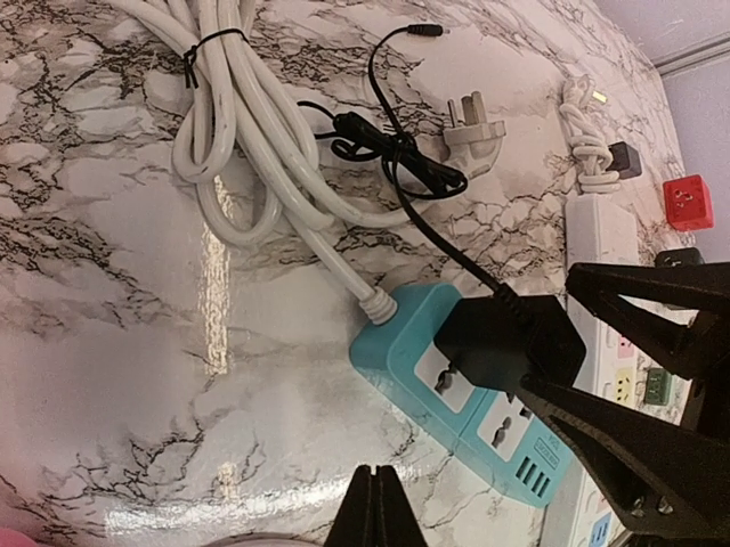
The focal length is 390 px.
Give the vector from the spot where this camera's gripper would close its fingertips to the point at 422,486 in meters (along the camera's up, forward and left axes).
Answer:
(-0.056, 0.091, -0.026)

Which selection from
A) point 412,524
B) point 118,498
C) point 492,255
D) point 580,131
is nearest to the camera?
point 412,524

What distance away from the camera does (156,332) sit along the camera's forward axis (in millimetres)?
131

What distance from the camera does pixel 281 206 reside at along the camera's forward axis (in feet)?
0.475

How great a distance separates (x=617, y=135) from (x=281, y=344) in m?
0.405

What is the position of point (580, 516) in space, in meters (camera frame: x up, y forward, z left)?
(-0.169, 0.213, -0.149)

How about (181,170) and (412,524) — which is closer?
(412,524)

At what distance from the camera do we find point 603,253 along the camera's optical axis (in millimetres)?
236

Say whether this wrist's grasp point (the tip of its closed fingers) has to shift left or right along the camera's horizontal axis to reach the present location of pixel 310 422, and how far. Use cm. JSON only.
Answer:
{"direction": "left", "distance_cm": 2.8}

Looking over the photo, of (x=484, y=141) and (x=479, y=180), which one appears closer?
(x=484, y=141)

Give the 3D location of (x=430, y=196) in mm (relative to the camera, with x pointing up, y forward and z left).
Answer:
(41, 184, -29)

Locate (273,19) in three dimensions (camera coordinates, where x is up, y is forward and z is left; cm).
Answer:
(13.3, 16.1, 5.1)

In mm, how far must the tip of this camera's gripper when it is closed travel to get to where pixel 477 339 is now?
66

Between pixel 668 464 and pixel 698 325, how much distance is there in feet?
0.235

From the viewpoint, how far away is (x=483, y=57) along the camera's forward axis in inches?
9.29

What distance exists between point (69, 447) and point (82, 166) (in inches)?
4.33

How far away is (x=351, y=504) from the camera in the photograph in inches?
2.85

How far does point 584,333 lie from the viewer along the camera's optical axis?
0.237 m

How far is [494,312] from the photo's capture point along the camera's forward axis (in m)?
0.135

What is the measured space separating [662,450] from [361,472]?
0.082m

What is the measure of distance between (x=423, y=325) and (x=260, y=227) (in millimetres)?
75

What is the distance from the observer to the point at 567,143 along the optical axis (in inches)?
10.98

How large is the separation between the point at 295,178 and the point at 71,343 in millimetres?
108

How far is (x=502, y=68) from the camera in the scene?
0.246 m

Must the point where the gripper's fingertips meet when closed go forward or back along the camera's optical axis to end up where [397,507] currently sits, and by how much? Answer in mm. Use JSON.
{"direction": "back", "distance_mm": 22}

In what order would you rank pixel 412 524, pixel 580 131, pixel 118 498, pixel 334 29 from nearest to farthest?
pixel 412 524 → pixel 118 498 → pixel 334 29 → pixel 580 131

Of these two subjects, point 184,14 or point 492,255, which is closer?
point 184,14
